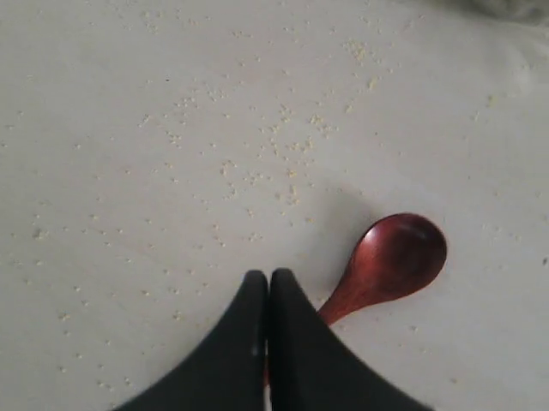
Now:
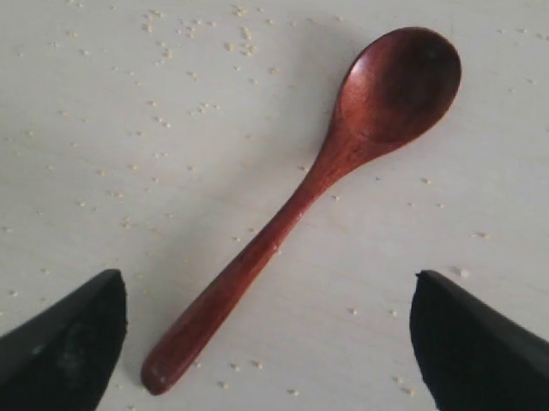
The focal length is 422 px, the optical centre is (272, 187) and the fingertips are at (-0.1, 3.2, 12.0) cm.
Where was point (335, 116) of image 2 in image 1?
[351, 264]
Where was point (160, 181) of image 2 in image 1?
[209, 286]
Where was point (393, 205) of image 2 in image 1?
[387, 343]
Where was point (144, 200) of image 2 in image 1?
[194, 299]
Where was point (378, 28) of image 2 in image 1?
[389, 207]
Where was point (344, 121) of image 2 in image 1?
[357, 269]
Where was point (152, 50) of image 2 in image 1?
[223, 188]
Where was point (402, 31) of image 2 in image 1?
[406, 215]
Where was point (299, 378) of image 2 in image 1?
out of view
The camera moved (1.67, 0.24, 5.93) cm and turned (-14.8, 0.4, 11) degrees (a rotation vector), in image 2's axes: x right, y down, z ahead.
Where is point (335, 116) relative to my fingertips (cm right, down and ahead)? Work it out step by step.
In image 1: (351, 264)
Lens distortion: small
Corrected for the turn = (351, 264) rotated by (14.8, -0.4, -11) degrees = (350, 139)
Disparity in y = 139 - 116 = 23 px
Pixels from centre = 139 - 187 = -48 px
Depth = (focal length * move down - pixels from centre * move ahead) / disparity = (422 * 0.24 - (-48) * 5.93) / 23 = (101.28 - (-284.64)) / 23 = 385.92 / 23 = 16.8 cm
Right of the camera = (x - centre x) * depth / focal length = (335 - 272) * 16.8 / 422 = 2.5 cm
Down from the camera = (y - centre y) * depth / focal length = (116 - 187) * 16.8 / 422 = -2.8 cm
Offset = (right, down, depth) - fingertips = (2.5, -2.8, 16.8) - (-0.1, 3.2, 12.0) = (2.6, -6.0, 4.8) cm
Between the fingers? no
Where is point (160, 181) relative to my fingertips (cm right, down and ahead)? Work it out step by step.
In image 1: (209, 286)
Lens distortion: small
Corrected for the turn = (209, 286) rotated by (14.8, -0.4, -11) degrees = (217, 186)
Disparity in x = 217 - 160 = 57 px
Pixels from centre = 217 - 272 = -55 px
Depth = (focal length * move right - pixels from centre * move ahead) / disparity = (422 * 1.67 - (-55) * 5.93) / 57 = (704.74 - (-326.15)) / 57 = 1030.89 / 57 = 18.1 cm
Right of the camera = (x - centre x) * depth / focal length = (160 - 272) * 18.1 / 422 = -4.8 cm
Down from the camera = (y - centre y) * depth / focal length = (181 - 187) * 18.1 / 422 = -0.3 cm
Offset = (right, down, depth) - fingertips = (-4.8, -0.3, 18.1) - (-0.1, 3.2, 12.0) = (-4.7, -3.5, 6.1) cm
Between the fingers? no
